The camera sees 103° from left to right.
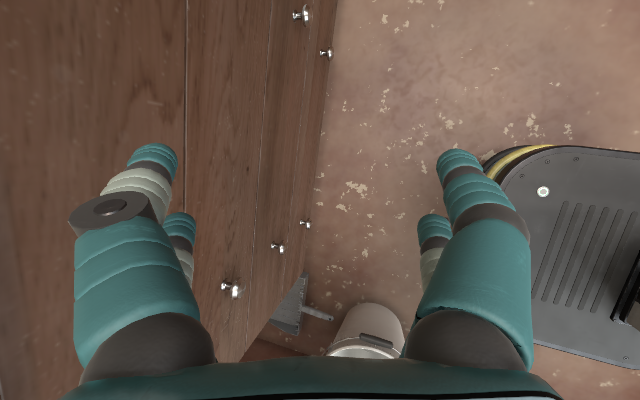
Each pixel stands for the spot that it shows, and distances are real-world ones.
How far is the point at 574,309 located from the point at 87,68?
0.851 metres

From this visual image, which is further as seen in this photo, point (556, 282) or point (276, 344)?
point (276, 344)

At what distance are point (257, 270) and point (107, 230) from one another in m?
0.483

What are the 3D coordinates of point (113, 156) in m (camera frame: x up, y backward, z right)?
(0.035, -0.206, -0.166)

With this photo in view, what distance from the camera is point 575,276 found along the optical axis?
0.528 meters

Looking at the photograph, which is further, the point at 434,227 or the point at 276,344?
the point at 276,344

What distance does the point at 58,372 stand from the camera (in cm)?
19.6

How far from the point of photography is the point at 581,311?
537 mm

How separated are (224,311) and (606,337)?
0.771 metres

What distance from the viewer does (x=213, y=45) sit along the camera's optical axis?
0.946 feet

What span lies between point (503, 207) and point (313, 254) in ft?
2.950

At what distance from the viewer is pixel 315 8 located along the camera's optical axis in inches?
21.96

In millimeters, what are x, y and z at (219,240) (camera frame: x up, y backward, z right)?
(-59, -370, -145)

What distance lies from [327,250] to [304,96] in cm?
54.5

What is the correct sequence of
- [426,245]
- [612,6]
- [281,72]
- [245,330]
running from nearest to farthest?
[426,245]
[281,72]
[245,330]
[612,6]

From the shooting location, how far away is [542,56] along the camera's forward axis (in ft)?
2.188

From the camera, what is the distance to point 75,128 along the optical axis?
17.8 centimetres

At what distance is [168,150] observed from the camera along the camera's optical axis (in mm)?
109

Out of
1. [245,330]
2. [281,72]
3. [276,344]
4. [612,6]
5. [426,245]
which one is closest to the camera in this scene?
[426,245]

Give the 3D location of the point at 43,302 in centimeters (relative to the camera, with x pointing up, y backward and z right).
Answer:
(-7.2, -17.8, -19.3)

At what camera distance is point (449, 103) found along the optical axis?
29.21 inches

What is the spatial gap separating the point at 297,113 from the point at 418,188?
46.1 cm

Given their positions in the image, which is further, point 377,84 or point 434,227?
point 377,84
